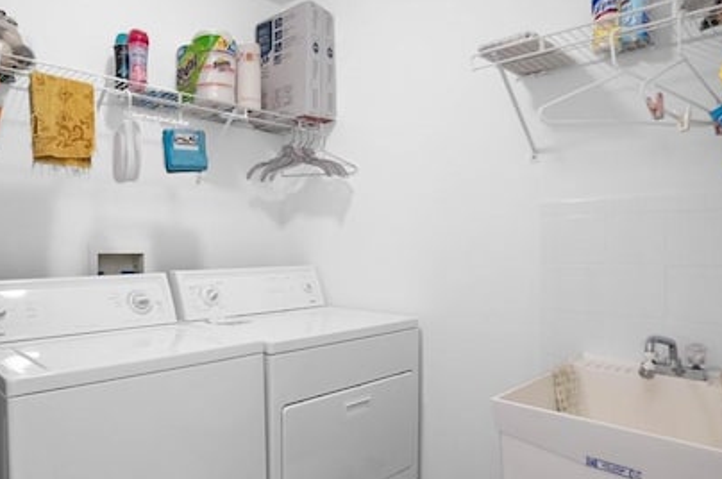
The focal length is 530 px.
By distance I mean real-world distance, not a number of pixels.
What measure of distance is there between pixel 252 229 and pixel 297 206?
0.85 feet

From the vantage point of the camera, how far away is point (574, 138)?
1873 millimetres

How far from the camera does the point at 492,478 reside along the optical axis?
2.02m

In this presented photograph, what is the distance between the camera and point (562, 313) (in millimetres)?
1885

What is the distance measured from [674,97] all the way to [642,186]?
0.90 ft

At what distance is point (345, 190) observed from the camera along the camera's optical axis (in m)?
2.49

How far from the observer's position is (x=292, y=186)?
267 centimetres

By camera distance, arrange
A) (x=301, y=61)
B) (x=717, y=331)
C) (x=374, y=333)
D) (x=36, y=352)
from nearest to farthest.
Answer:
(x=36, y=352), (x=717, y=331), (x=374, y=333), (x=301, y=61)

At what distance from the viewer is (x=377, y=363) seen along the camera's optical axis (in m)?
1.98

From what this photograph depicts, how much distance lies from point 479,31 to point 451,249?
0.84 m

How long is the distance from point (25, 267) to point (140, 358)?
0.83 meters

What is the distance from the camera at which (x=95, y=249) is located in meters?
2.00

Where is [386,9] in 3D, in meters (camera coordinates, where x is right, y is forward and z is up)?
(0.10, 2.35, 1.01)

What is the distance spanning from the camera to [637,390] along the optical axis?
65.1 inches

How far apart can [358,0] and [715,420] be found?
2.08m

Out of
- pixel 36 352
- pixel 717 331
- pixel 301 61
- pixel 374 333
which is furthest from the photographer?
pixel 301 61

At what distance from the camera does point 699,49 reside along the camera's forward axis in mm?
1661

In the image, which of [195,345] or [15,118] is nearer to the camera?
[195,345]

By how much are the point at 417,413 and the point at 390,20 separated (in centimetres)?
168

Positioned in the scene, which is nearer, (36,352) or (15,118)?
(36,352)

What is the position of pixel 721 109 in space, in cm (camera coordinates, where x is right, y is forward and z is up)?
(89, 142, 32)

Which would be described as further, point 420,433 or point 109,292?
point 420,433

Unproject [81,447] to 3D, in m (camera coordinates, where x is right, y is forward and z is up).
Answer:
(-0.68, 1.20, -0.50)
